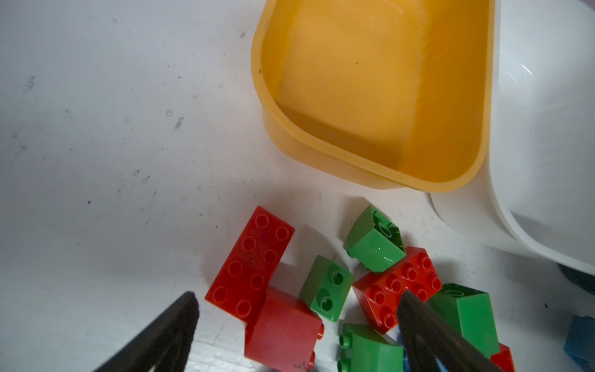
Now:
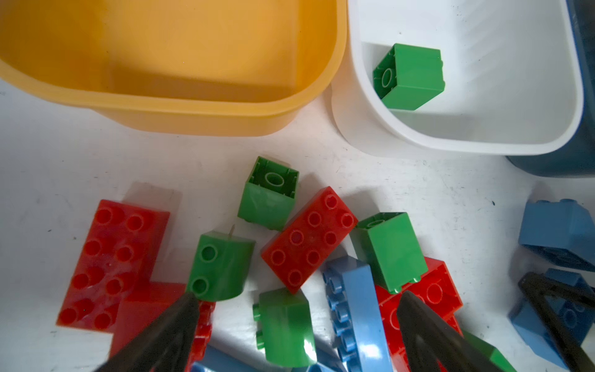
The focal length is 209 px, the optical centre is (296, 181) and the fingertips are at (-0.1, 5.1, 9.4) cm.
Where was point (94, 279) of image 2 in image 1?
[244, 270]
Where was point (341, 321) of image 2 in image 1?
out of view
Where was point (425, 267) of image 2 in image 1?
[497, 349]
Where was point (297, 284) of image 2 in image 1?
[389, 327]
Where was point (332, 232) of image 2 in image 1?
[424, 290]
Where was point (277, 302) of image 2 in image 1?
[372, 339]
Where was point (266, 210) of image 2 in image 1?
[373, 254]
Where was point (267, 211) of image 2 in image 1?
[373, 255]
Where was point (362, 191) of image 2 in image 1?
[439, 259]
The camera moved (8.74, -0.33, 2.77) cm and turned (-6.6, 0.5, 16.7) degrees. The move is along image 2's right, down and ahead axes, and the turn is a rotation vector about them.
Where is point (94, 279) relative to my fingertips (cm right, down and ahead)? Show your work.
Match in image 1: (244, 270)
Lens distortion: small
Corrected for the turn = (244, 270) rotated by (6.6, -0.5, -16.7) degrees = (268, 254)
Disparity in x = 268 - 94 = 174 px
Pixels from centre = 268 - 296 = -28 px
Depth = (focal length * move right - pixels from centre * move ahead) / disparity = (209 * 8.74 - (-28) * 2.77) / 174 = (1826.66 - (-77.56)) / 174 = 1904.22 / 174 = 10.9 cm
Right of the camera: about -10.6 cm
Down from the camera: about 4.9 cm
From the fingertips = (right, down, depth) - fingertips = (-10.6, 4.9, 10.9) - (-0.1, 5.1, 9.4) = (-10.5, -0.2, 1.5) cm
Between the fingers? no
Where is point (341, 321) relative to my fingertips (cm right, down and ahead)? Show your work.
Match in image 1: out of view, so can't triangulate
Depth by eye: about 12.8 cm
Right of the camera: about 2.7 cm
Down from the camera: about 8.0 cm
From the fingertips = (right, down, depth) - fingertips = (2.7, 8.0, 12.8) - (-0.1, 5.1, 9.4) = (2.8, 2.9, 3.4) cm
Between the fingers? no
